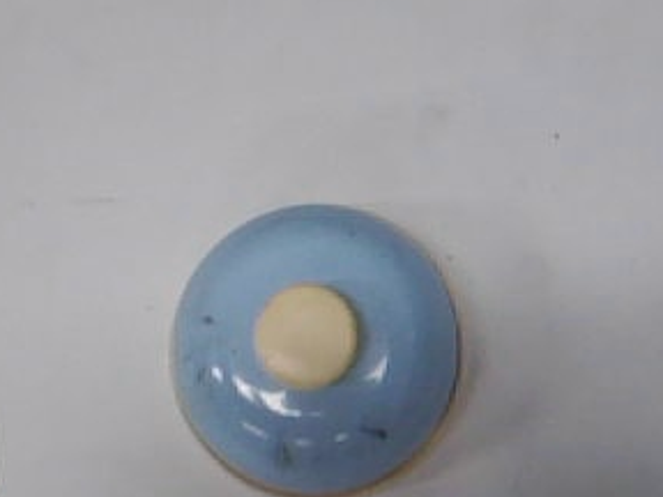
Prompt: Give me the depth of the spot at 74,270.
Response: Approximately 26.1 cm.

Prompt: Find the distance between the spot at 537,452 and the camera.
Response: It's about 24.8 cm away.

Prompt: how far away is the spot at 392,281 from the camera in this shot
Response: 22.3 cm, roughly.

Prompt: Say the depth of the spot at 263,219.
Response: Approximately 23.5 cm.

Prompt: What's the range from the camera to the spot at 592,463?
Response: The depth is 24.7 cm.

